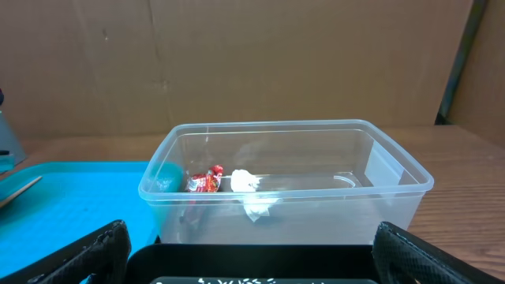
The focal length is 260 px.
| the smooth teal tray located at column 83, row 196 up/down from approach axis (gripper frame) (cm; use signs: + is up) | -18 |
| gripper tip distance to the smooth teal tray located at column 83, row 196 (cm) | 42 |
